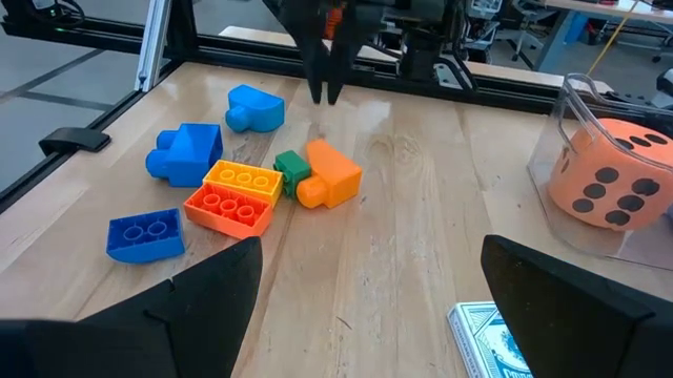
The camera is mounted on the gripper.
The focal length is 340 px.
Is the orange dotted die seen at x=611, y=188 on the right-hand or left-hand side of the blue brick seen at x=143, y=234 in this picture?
Right.

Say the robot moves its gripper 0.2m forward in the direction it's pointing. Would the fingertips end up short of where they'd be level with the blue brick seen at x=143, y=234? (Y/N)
N.

